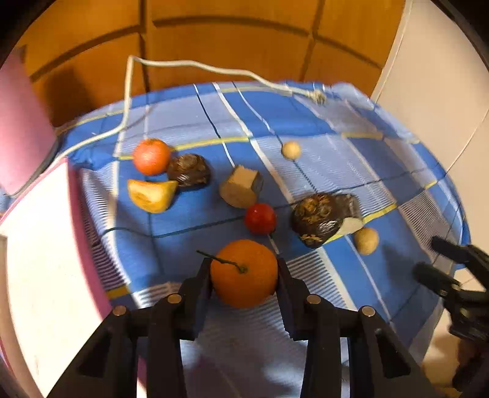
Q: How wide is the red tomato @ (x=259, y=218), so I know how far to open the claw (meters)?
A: Around 0.026m across.
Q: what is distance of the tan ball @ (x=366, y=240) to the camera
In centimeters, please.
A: It's 14.9cm away.
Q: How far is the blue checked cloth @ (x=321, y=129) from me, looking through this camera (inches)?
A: That's 10.9in.
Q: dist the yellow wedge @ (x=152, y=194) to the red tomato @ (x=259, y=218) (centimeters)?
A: About 8.8cm, straight-line.
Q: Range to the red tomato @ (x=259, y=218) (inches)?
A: It's 5.8in away.
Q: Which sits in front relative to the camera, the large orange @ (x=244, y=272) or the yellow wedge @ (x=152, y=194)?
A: I'd say the large orange.
